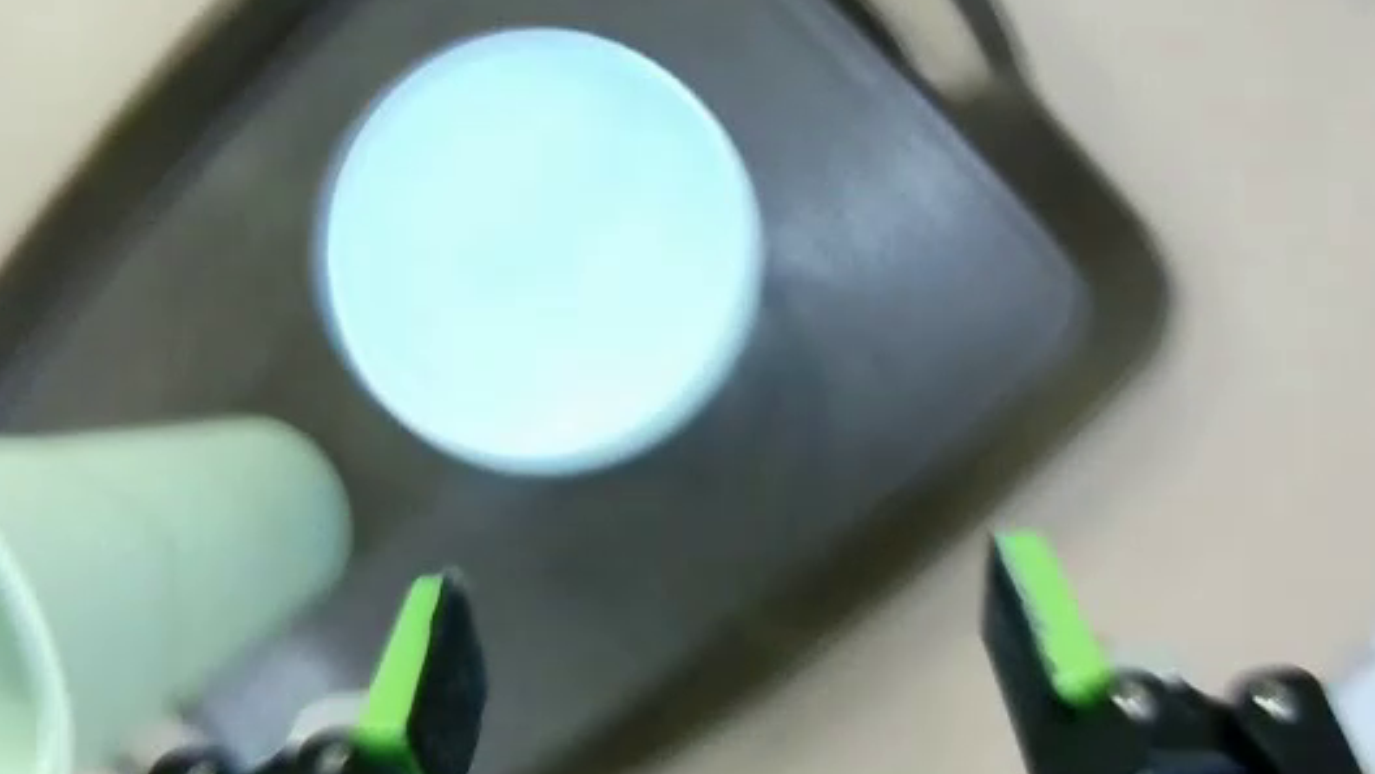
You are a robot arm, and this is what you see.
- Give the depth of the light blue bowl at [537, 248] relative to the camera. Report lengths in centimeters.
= 24.6
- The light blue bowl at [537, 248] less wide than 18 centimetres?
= yep
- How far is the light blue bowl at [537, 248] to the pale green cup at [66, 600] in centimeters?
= 14.5
